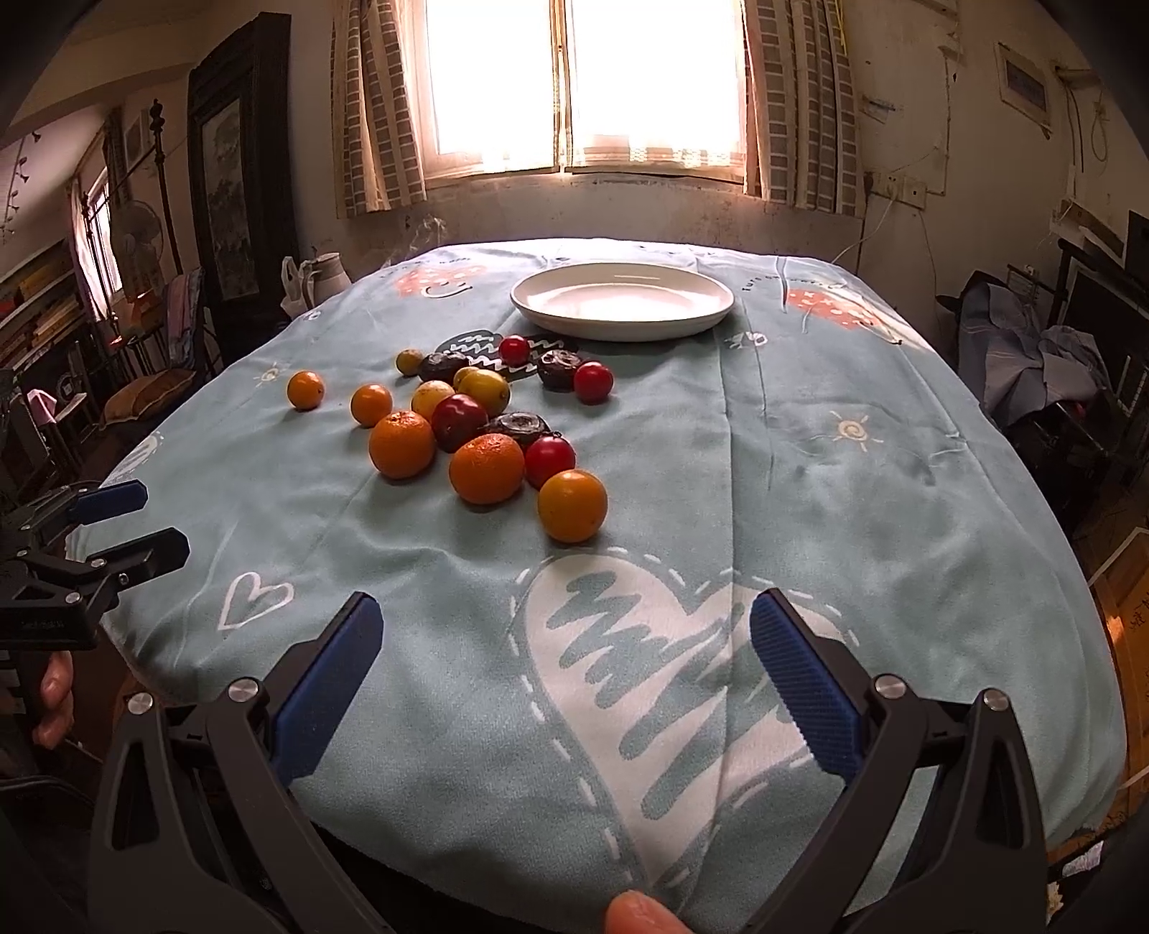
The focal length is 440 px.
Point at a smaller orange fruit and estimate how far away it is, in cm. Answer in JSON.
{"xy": [488, 465], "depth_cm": 24.3}
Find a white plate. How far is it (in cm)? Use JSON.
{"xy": [584, 299], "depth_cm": 51.9}
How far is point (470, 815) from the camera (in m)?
0.111
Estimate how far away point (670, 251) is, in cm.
69.5
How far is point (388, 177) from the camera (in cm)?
110.6
